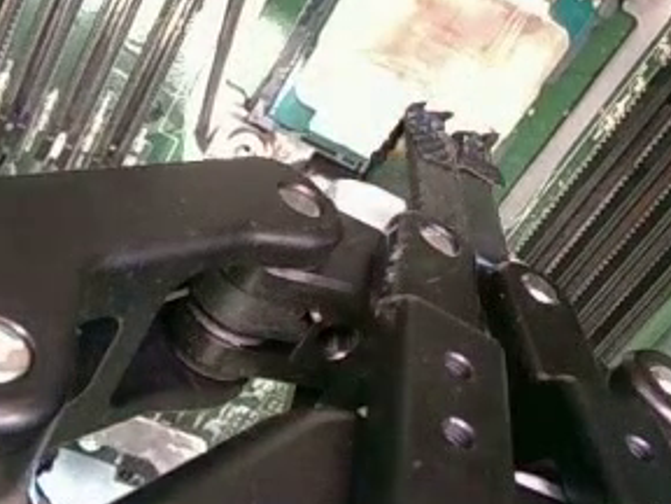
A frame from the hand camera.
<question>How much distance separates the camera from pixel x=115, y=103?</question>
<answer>189 mm</answer>
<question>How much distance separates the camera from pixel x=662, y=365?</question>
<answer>122 mm</answer>
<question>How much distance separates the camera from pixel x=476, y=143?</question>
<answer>159 mm</answer>
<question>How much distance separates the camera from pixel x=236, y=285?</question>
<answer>106 mm</answer>
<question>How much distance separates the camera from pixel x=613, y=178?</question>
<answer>200 mm</answer>
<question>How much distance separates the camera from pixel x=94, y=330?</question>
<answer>96 mm</answer>
